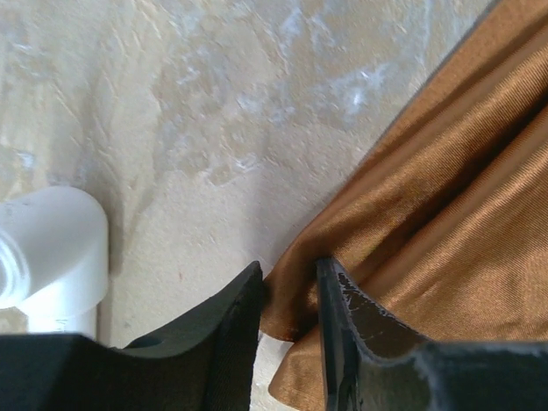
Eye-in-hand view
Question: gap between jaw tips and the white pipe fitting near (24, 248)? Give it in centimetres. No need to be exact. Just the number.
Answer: 9

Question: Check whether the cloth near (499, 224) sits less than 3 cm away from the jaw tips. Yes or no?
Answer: No.

